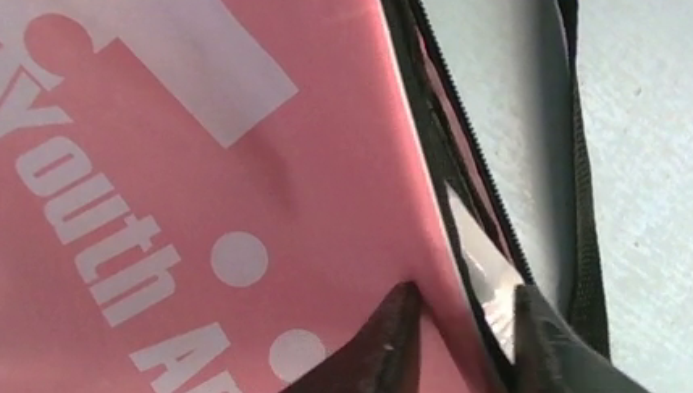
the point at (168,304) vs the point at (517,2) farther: the point at (517,2)
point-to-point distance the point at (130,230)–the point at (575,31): 141 millimetres
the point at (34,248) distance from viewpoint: 172 millimetres
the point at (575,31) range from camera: 211 millimetres
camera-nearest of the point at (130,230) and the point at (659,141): the point at (130,230)
